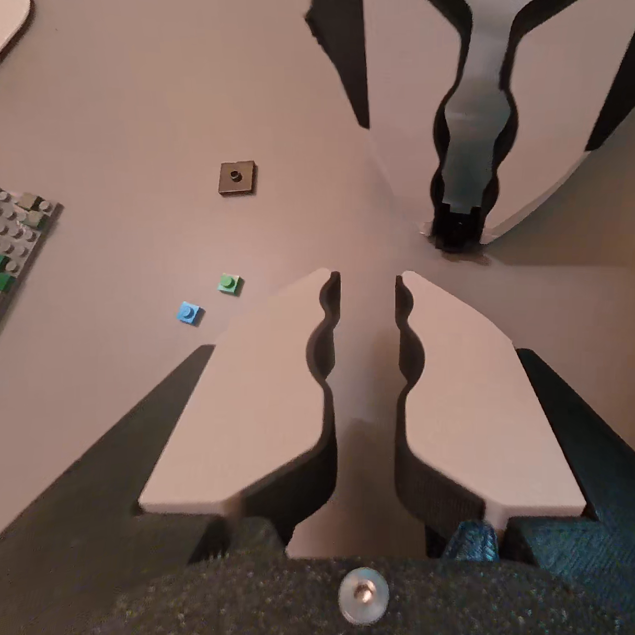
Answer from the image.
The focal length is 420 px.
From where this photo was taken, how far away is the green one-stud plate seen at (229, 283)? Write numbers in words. Nineteen centimetres.
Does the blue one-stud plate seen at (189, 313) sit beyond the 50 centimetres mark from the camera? No.
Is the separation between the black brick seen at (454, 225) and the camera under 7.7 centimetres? No.
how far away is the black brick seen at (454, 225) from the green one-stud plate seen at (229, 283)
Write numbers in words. Ten centimetres.
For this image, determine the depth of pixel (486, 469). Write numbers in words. Seven centimetres.
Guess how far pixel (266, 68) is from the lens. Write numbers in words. Twenty-two centimetres.
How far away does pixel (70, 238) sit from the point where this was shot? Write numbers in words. Twenty-two centimetres.
